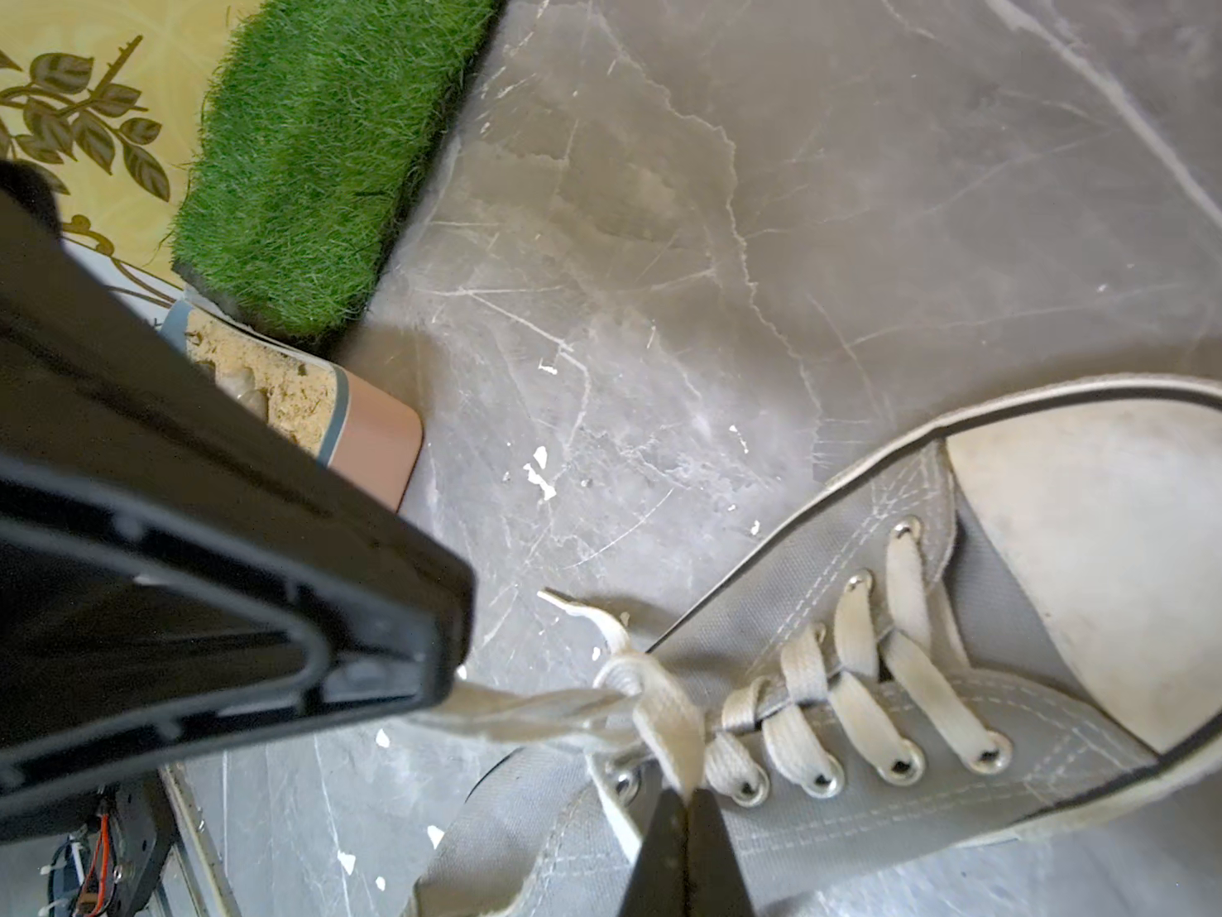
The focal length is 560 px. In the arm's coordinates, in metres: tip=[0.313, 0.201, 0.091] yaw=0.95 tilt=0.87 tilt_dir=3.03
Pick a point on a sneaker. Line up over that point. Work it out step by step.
Sneaker: pixel (921, 826)
Where the gripper would land: (756, 782)
Offset right in the picture: about 0.032 m
Offset up in the picture: about -0.007 m
Picture right, in the arm's axes = (cos(yaw), sin(yaw)) = (cos(0.95), sin(0.95)) = (0.582, 0.813)
Picture up, in the arm's axes = (-sin(yaw), cos(yaw)) = (-0.813, 0.582)
Move = offset right * picture right + offset up * picture up = 0.032 * (0.582, 0.813) + (-0.007) * (-0.813, 0.582) = (0.024, 0.022) m
Target = tip + move = (0.313, 0.201) + (0.024, 0.022) = (0.337, 0.223) m
Distance to move = sqrt(0.024^2 + 0.022^2) = 0.033 m
Already lined up (within 0.02 m)? 0.033 >= 0.02, so no
